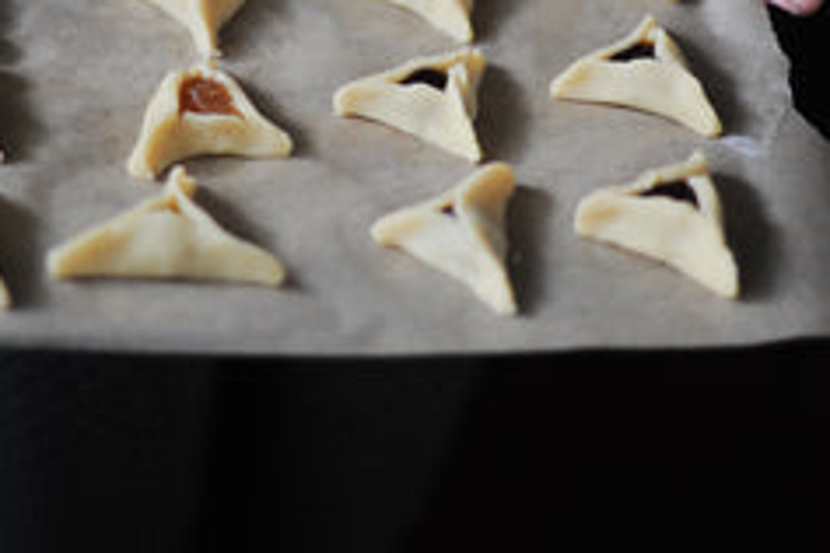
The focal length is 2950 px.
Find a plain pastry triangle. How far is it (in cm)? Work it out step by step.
Pixel: (166, 243)
Endpoints: (57, 246), (281, 264)
Apparent span = sqrt((281 - 57)**2 + (264 - 246)**2) = 225 px
Actual span ~ 7.3 cm
Distance from the camera = focal length * actual span / apparent span = 2950 * 7.3 / 225 = 95.7 cm
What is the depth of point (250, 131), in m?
1.013
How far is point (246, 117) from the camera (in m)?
1.014
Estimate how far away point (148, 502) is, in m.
1.119
